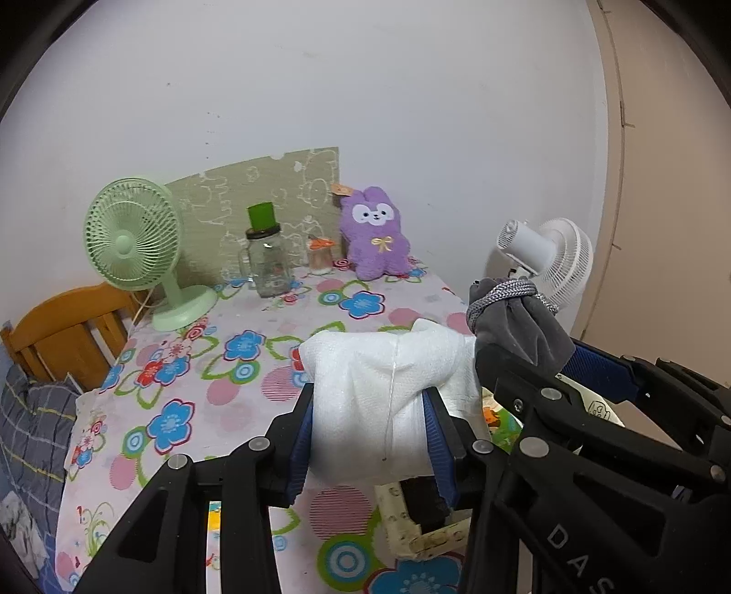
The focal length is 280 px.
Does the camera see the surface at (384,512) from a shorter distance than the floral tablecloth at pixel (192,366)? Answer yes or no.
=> Yes.
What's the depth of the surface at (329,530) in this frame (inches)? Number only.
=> 7.8
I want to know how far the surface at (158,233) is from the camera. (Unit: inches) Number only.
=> 14.1
